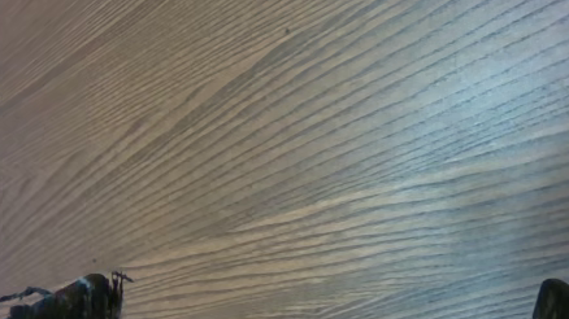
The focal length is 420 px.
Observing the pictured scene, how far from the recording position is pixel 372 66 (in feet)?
0.911

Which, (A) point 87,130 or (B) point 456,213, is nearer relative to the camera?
(B) point 456,213

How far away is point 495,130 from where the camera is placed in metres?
0.239

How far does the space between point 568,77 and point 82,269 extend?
455mm

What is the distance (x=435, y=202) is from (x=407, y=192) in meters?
0.019

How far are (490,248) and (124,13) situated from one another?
36.5 cm

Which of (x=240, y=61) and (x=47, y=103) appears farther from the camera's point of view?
(x=47, y=103)

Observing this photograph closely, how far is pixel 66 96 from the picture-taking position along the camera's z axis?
1.473ft

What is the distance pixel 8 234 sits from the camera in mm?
515

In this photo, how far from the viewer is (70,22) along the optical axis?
0.441 m

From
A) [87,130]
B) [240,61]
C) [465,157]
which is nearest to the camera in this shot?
[465,157]

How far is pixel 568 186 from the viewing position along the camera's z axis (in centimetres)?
22.0

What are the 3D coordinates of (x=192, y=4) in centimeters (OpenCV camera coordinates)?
(-7.5, -13.0, 35.7)

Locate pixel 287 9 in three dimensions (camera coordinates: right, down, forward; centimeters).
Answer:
(0.3, -11.1, 31.0)

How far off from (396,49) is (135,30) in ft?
0.808

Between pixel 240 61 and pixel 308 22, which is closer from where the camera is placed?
pixel 308 22

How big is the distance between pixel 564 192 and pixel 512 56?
0.084m

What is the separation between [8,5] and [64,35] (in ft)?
0.351

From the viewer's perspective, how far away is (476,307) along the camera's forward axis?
0.251 meters

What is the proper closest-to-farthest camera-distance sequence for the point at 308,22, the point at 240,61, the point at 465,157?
the point at 465,157 < the point at 308,22 < the point at 240,61

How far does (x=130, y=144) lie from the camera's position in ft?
1.324

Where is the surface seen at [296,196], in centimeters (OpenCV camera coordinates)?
(1.0, 2.7, 31.4)

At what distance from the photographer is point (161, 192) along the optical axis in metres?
0.386
